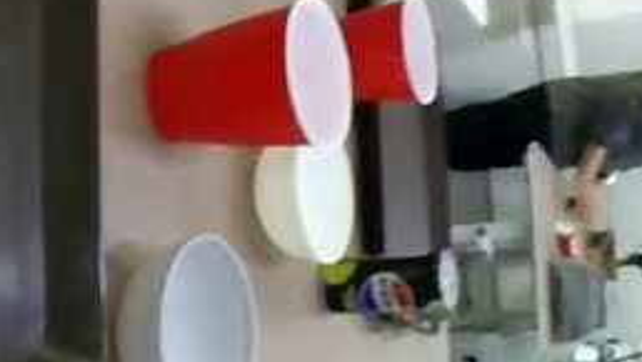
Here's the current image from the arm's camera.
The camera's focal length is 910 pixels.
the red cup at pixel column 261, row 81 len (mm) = 132
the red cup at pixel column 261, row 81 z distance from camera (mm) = 510
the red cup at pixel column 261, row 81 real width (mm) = 77
